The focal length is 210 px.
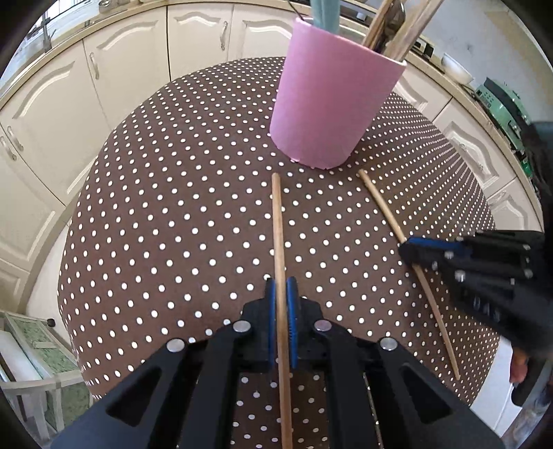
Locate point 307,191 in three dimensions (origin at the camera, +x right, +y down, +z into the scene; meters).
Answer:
(0.021, -0.029, 0.154)

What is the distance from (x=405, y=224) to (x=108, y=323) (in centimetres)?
23.8

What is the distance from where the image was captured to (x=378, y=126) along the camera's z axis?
0.22 m

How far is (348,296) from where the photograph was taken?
12.9 cm

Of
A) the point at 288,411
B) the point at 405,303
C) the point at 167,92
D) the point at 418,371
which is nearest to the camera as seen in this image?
the point at 418,371

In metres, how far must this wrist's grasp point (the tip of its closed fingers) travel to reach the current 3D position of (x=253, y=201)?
0.06

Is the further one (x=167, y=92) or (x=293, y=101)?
(x=167, y=92)

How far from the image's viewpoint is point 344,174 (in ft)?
0.56

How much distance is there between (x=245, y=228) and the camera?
13.3 centimetres

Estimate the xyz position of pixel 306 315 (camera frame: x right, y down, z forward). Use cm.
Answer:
(1.3, 3.8, 9.0)

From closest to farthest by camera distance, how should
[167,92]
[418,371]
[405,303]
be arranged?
[418,371] < [405,303] < [167,92]

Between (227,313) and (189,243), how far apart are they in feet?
0.16

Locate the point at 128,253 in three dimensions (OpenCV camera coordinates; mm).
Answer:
(-94, 14, 109)

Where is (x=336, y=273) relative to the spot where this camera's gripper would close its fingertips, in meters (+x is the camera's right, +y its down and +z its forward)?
(0.038, -0.007, 0.003)

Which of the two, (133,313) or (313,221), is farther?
(313,221)

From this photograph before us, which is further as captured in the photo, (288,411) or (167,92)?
(167,92)

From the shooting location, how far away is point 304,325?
84mm

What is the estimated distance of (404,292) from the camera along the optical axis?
0.454 ft

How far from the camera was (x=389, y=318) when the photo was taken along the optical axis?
0.419 feet

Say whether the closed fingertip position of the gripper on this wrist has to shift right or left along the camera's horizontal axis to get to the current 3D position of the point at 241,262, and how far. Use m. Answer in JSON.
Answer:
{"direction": "left", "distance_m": 0.022}

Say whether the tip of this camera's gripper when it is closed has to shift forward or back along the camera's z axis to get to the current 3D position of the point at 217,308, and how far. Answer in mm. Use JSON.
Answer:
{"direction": "back", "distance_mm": 20}

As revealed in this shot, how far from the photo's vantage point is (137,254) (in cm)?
11.1

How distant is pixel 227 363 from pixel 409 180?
0.740 ft

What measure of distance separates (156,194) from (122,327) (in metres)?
0.09

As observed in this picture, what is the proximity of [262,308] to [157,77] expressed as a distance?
3.905ft

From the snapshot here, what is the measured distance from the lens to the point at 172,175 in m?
0.14

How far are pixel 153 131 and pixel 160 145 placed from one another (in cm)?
2.2
